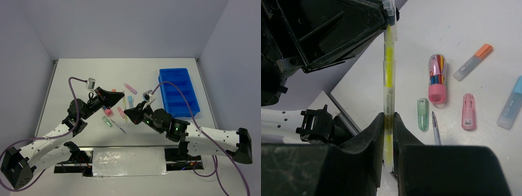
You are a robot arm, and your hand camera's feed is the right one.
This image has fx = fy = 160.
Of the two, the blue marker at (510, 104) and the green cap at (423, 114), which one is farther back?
green cap
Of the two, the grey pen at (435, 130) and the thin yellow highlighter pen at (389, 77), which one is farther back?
grey pen
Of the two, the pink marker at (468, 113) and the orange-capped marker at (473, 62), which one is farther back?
orange-capped marker
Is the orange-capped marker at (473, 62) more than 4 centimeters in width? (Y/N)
N.
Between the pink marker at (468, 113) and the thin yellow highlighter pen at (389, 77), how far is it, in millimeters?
275
